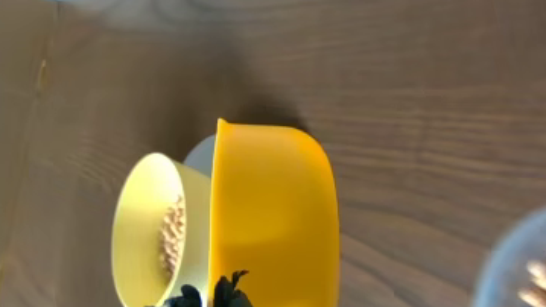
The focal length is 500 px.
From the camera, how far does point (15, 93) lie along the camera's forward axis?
3.234 feet

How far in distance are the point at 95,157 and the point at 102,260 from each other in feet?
0.541

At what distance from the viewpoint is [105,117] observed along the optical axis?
0.687 meters

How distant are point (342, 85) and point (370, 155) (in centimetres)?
5.7

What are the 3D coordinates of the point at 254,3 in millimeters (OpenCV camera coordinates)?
(-18, -136, 452)

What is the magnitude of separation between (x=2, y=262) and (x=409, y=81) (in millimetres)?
992

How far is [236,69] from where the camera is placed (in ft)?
1.495

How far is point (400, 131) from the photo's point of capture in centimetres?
31.0

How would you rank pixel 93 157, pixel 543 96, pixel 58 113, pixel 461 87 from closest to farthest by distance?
pixel 543 96
pixel 461 87
pixel 93 157
pixel 58 113

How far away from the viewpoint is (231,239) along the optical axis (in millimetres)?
114

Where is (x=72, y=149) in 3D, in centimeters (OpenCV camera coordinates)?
(-33.2, -0.6, 77.7)

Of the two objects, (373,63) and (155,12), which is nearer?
(373,63)

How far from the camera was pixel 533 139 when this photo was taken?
0.255 meters

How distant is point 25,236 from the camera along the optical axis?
2.940 feet

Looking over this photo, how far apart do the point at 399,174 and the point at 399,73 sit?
0.207ft

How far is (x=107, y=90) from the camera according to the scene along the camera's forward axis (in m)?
0.702

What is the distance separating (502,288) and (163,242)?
0.931ft

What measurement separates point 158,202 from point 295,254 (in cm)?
30.7

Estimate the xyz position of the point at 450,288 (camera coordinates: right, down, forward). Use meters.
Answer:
(0.090, 0.069, 0.269)

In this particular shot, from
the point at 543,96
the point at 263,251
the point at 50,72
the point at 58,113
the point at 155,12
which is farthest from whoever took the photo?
the point at 50,72

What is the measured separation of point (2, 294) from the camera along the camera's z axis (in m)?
0.963

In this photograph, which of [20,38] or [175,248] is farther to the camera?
[20,38]
